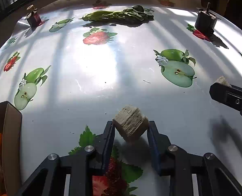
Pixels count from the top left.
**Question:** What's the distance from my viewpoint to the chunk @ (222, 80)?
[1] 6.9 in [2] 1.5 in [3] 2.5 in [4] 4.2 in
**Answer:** 4

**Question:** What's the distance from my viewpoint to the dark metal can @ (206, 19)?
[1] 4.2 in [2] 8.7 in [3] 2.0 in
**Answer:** 2

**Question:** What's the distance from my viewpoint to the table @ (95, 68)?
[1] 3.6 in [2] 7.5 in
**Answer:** 2

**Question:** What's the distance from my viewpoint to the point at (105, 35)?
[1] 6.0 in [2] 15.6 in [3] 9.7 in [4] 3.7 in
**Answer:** 3

